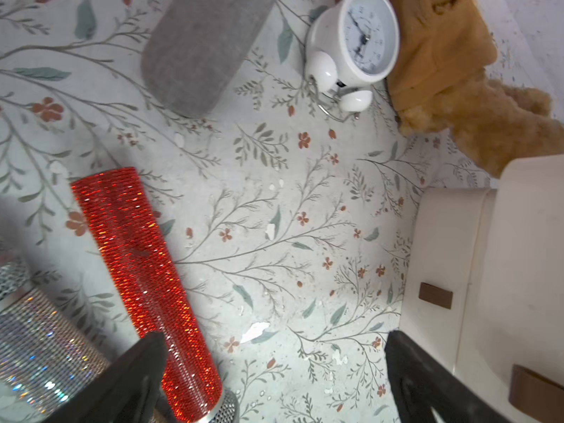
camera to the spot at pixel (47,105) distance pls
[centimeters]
16.2
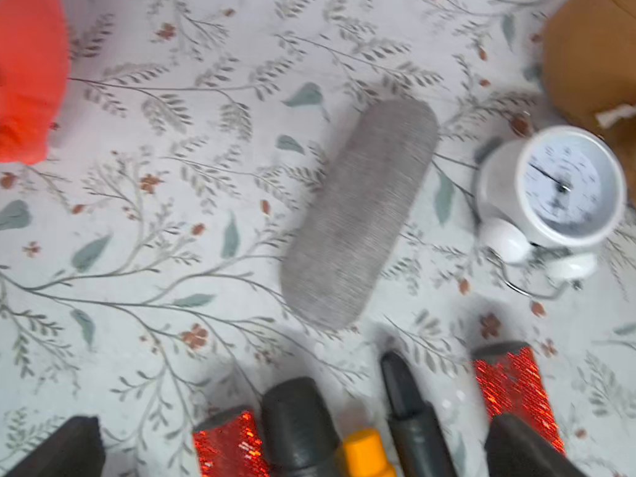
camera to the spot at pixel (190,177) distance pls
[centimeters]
29.9
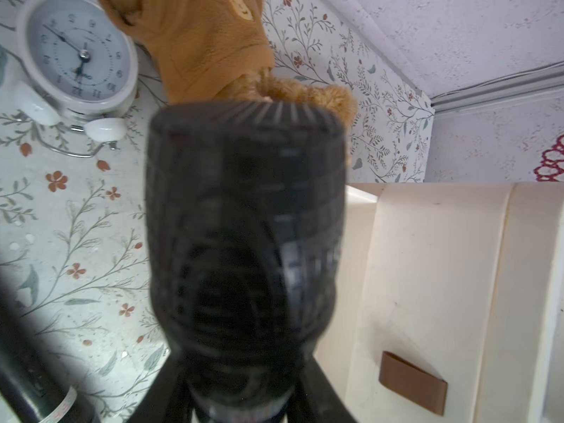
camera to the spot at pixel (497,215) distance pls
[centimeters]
16.4
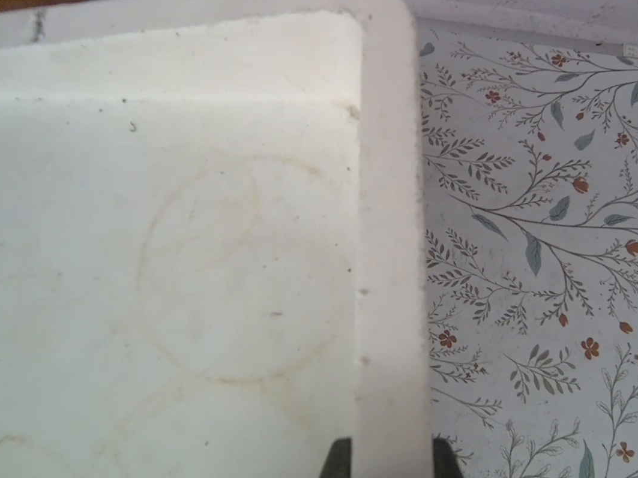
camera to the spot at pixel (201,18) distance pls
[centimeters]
13.1
